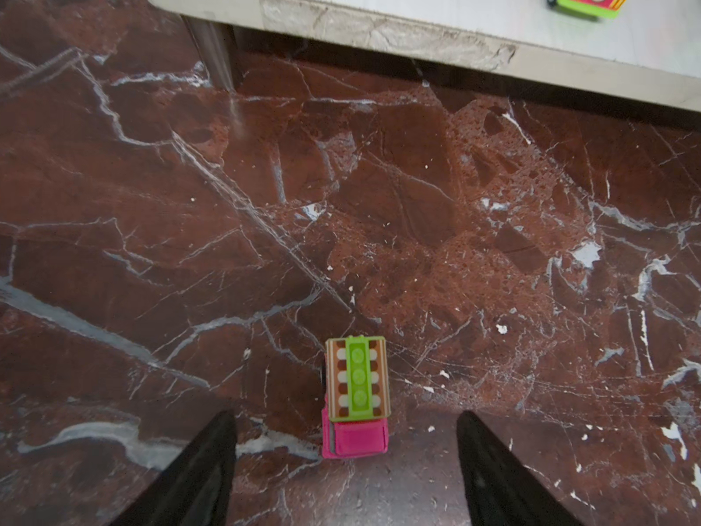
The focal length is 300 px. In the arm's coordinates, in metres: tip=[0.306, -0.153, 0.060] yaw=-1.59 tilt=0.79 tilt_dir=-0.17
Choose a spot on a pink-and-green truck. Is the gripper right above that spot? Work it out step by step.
Pink-and-green truck: at (356, 391)
Going straight down, the gripper lands at: (338, 419)
Error right in the picture ~ 0.007 m
Error up in the picture ~ 0.009 m
Picture right, in the arm's axes = (cos(yaw), sin(yaw)) = (cos(-1.59), sin(-1.59)) = (-0.019, -1.000)
Picture up, in the arm's axes = (-sin(yaw), cos(yaw)) = (1.000, -0.019)
Move = error right * picture right + error up * picture up = 0.007 * (-0.019, -1.000) + 0.009 * (1.000, -0.019) = (0.009, -0.007) m
Goal = tip + move = (0.306, -0.153) + (0.009, -0.007) = (0.315, -0.160) m
Distance to move = sqrt(0.009**2 + (-0.007)**2) = 0.011 m
Lined up (within 0.02 m)? 0.011 < 0.02, so yes
